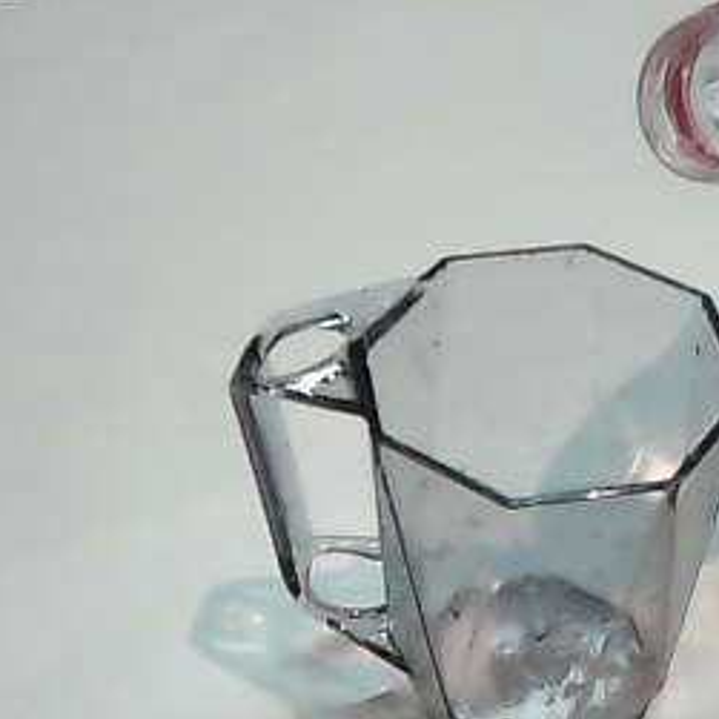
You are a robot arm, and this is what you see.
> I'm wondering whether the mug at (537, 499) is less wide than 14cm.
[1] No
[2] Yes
2
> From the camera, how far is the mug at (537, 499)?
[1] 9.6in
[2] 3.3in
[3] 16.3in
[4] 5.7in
1
